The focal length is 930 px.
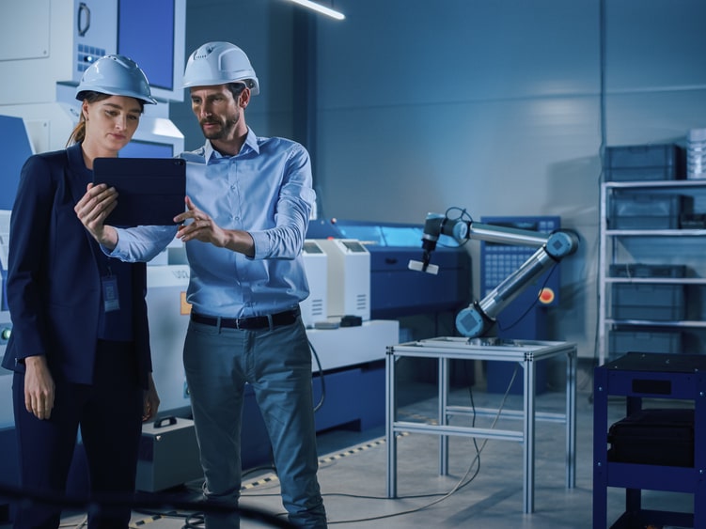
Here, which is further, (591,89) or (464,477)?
(591,89)

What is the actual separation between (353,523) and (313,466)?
1.45m

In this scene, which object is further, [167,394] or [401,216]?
[401,216]

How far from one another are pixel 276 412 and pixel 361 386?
131 inches

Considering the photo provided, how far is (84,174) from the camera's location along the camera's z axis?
2.03 metres

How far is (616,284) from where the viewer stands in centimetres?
691

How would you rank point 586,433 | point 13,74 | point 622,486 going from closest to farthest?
point 622,486, point 13,74, point 586,433

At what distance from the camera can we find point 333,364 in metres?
5.22

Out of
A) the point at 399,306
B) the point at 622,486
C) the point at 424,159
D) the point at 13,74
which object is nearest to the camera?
the point at 622,486

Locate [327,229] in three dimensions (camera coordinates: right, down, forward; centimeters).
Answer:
(-16, -22, 582)

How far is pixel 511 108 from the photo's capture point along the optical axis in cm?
780

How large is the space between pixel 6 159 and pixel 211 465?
1.80 metres

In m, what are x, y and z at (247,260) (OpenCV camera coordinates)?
(-0.26, -0.01, 2.27)

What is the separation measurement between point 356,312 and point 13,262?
3.77 meters

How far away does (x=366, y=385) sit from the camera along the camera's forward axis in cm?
563

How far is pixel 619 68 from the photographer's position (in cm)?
740

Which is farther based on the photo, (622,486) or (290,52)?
(290,52)

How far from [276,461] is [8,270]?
0.82m

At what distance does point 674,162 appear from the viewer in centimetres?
674

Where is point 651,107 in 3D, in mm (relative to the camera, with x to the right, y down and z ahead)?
(2314, -1217, 7289)

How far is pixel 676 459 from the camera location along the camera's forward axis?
2.99 meters

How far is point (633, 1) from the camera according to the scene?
7330 mm

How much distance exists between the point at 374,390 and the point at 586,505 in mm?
1950
